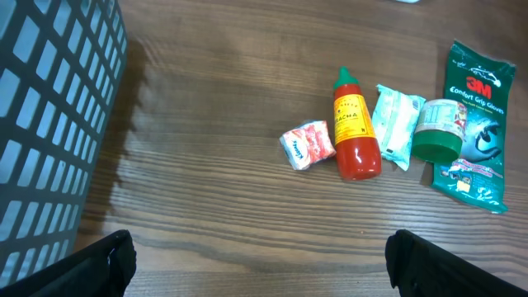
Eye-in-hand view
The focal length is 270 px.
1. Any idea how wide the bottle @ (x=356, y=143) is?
2 inches
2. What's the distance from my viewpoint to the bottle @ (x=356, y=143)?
15 inches
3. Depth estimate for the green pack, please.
19 inches
